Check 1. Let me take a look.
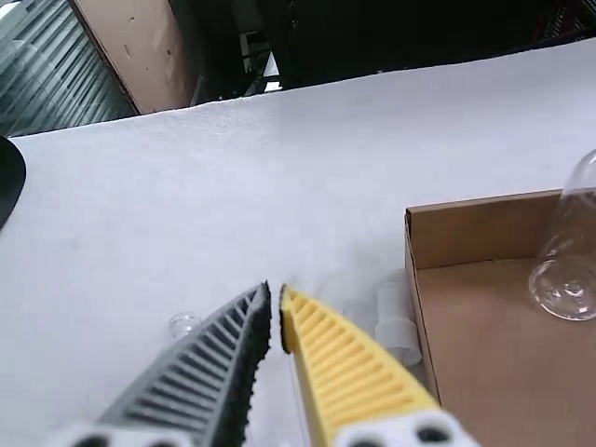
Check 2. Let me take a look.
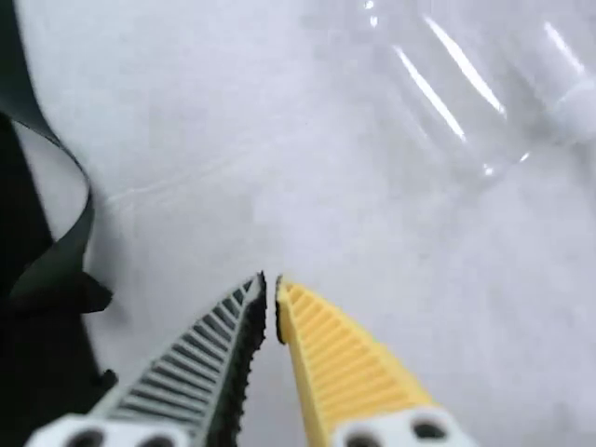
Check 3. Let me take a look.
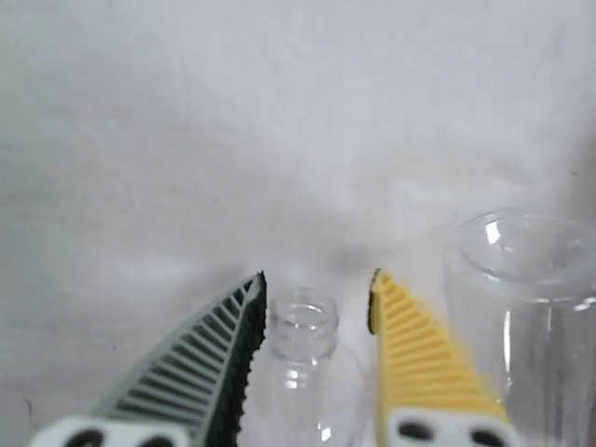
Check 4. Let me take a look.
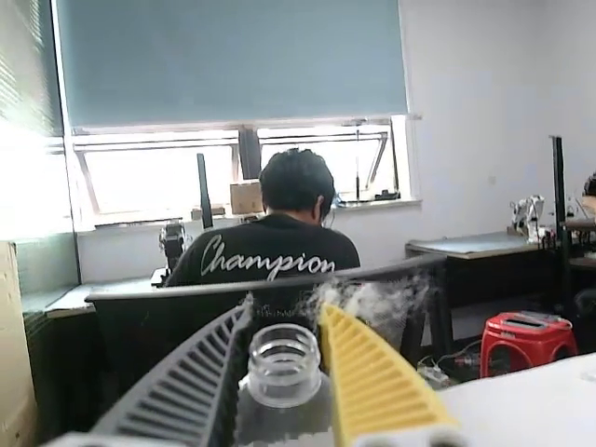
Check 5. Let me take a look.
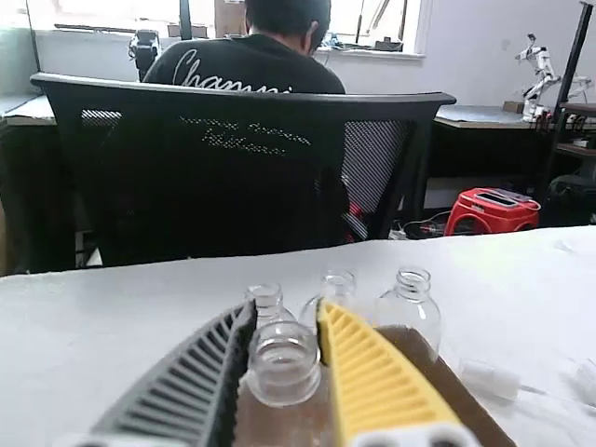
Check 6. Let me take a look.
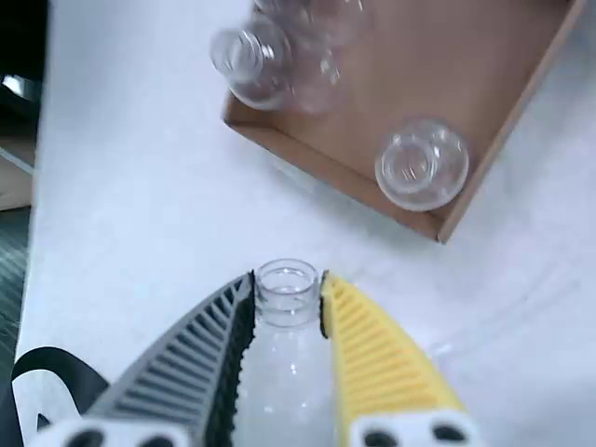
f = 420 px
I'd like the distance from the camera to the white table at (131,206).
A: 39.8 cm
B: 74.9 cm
A
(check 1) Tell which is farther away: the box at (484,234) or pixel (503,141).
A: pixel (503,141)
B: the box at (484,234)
A
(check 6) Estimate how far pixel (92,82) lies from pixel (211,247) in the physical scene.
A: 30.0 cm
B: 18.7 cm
B
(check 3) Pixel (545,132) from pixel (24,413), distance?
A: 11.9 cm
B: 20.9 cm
B
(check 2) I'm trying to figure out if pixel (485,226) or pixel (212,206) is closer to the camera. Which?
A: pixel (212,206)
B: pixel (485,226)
B
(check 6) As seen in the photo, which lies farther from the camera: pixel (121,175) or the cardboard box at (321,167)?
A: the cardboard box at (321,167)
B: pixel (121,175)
B
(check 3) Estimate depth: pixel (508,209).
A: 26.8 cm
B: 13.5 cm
B
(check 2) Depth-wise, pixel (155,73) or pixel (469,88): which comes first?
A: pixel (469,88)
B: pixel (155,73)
A
